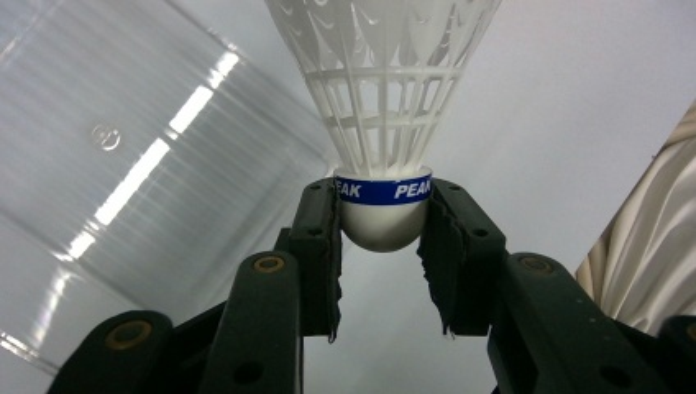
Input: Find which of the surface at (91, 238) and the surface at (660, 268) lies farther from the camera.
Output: The surface at (660, 268)
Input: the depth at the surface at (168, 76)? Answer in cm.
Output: Approx. 22.4cm
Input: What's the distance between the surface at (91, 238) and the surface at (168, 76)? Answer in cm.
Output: Approx. 11.2cm
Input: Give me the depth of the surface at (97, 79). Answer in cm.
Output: Approx. 21.8cm
